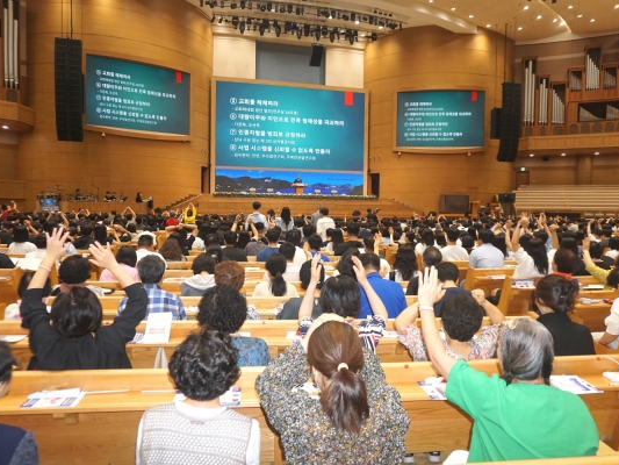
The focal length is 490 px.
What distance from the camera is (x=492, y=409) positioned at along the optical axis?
1693 mm

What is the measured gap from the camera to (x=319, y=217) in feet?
37.2

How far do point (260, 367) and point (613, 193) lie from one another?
20.5 metres

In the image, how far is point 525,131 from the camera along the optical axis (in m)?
20.2

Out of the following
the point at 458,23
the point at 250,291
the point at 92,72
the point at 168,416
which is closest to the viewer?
the point at 168,416

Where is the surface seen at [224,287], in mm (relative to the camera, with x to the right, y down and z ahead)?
(-437, 284, 2551)

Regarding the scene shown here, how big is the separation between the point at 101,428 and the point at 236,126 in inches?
695

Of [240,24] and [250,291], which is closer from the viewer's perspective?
[250,291]

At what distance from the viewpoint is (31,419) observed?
2.18 metres

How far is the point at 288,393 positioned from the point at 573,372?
1679 millimetres

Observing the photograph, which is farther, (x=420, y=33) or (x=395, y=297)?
(x=420, y=33)

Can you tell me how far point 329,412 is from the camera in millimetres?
1517

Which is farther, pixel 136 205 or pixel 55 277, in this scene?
pixel 136 205

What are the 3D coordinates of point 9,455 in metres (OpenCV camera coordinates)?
(-0.83, 0.62, 1.38)

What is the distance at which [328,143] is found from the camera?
20164 millimetres

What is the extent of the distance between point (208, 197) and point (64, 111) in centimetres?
518

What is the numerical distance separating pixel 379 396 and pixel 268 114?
733 inches

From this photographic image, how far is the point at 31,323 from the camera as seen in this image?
7.59 ft

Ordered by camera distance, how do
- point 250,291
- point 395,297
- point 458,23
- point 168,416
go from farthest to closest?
point 458,23 > point 250,291 > point 395,297 > point 168,416

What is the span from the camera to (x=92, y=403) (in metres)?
2.09

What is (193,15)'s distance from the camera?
17.9 metres

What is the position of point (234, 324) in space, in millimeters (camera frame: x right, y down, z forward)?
(-378, 463, 2482)

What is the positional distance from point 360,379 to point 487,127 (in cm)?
1974
